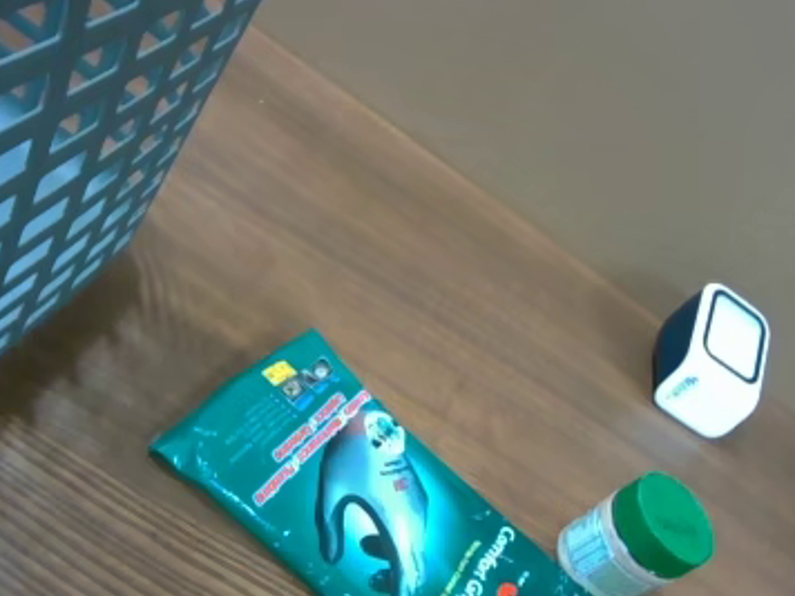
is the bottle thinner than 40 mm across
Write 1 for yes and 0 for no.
0
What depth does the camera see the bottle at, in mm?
444 mm.
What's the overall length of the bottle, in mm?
93 mm.
